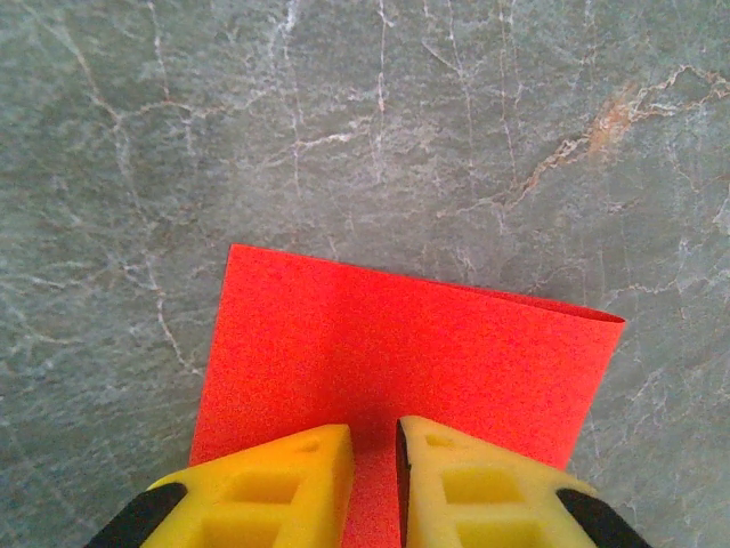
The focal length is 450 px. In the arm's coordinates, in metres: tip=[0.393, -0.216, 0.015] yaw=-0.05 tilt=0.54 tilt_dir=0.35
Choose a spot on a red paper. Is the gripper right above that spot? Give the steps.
Red paper: at (323, 341)
Where the gripper would land: (365, 441)
Gap right in the image ≈ -0.008 m
Gap up in the image ≈ 0.024 m
Image right, in the arm's axes = (cos(yaw), sin(yaw)) = (cos(-0.05), sin(-0.05)) = (0.999, -0.050)
Image up, in the arm's axes = (-sin(yaw), cos(yaw)) = (0.050, 0.999)
Move = gap right * image right + gap up * image up = -0.008 * (0.999, -0.050) + 0.024 * (0.050, 0.999) = (-0.007, 0.024) m
Target = tip + move = (0.393, -0.216) + (-0.007, 0.024) = (0.386, -0.192) m
Length of the move = sqrt((-0.007)^2 + 0.024^2) = 0.025 m
Lined up (within 0.02 m)? 0.025 >= 0.02, so no
